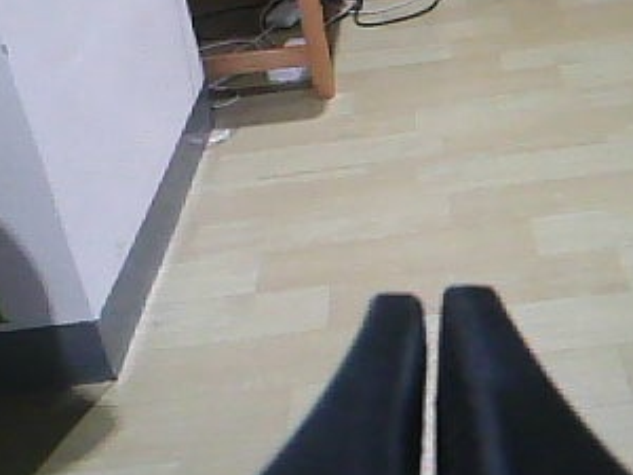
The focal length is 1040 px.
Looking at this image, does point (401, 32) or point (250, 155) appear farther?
point (401, 32)

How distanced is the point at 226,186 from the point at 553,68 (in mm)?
802

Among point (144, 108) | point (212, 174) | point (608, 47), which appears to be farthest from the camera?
point (608, 47)

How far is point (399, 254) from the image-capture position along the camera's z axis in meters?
1.799

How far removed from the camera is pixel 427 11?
278.8cm

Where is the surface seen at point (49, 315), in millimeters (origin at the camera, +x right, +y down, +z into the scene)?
(-381, 108, 1597)

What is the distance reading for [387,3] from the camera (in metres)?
2.889

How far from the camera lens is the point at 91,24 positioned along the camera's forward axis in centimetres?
169.7

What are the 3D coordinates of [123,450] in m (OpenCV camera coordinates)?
(-0.258, 0.285, 1.523)

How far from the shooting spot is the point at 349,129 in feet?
7.364

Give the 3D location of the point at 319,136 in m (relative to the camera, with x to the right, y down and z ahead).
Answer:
(0.005, -0.215, 2.247)

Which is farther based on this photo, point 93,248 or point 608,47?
point 608,47

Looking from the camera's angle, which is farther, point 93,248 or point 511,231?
point 511,231

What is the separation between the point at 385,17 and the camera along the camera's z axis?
279.0 centimetres

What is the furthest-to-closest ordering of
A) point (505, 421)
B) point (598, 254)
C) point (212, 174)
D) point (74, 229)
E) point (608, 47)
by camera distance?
point (608, 47)
point (212, 174)
point (598, 254)
point (74, 229)
point (505, 421)

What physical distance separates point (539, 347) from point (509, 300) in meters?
0.125

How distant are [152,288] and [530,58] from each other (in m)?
1.079

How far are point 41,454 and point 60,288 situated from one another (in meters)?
0.225

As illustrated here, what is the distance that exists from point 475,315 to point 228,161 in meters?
2.126

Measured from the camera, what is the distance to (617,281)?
5.327 ft

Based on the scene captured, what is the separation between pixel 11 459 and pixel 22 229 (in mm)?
314

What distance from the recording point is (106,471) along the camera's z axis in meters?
1.491

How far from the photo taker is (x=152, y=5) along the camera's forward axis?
2014mm
